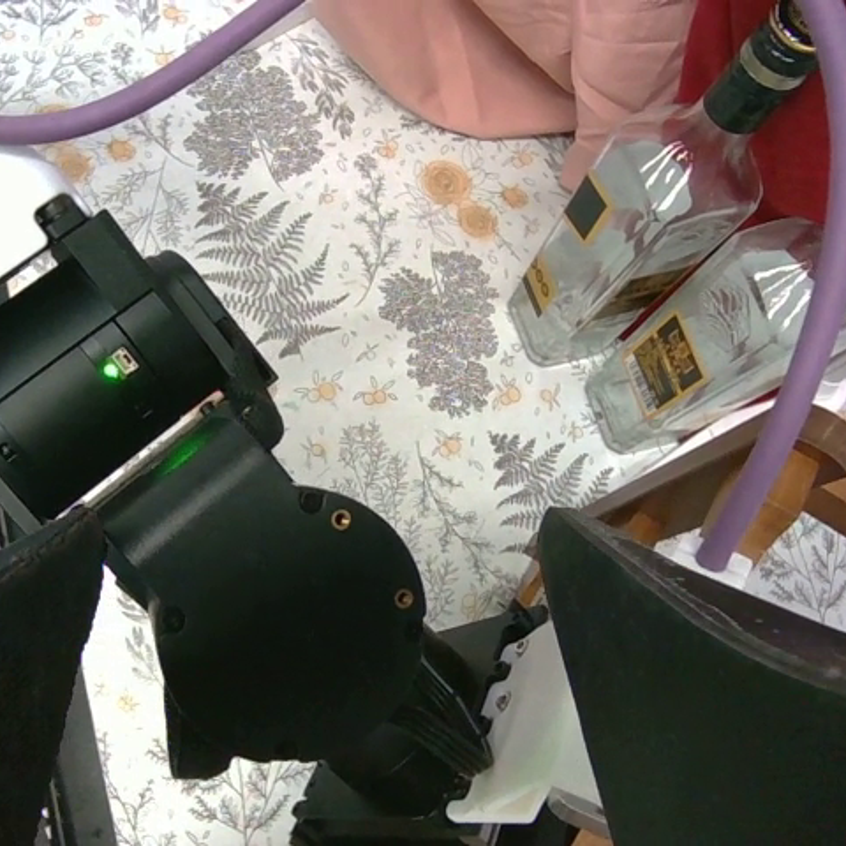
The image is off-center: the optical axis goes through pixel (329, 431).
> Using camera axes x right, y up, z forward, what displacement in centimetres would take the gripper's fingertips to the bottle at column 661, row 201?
(16.7, 13.4, 23.0)
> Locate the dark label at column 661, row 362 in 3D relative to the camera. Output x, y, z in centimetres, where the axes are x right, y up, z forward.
(19.5, 4.1, 44.6)
